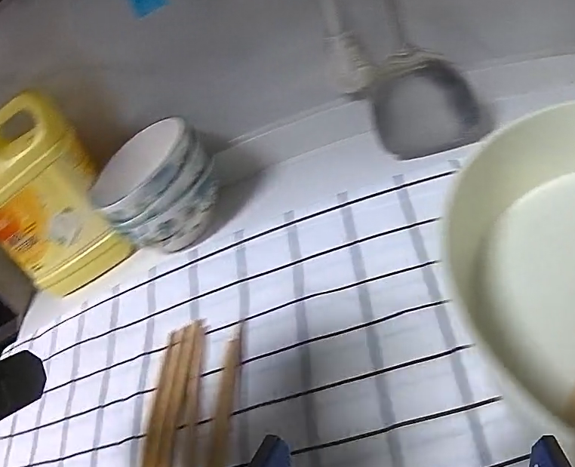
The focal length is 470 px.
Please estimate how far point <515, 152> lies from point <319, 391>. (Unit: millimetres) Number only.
204

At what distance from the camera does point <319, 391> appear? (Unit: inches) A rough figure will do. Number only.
11

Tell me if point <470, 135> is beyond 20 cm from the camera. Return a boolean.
True

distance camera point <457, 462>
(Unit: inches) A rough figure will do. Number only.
8

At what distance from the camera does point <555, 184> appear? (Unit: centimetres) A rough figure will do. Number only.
30

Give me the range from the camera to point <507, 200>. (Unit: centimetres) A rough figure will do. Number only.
29

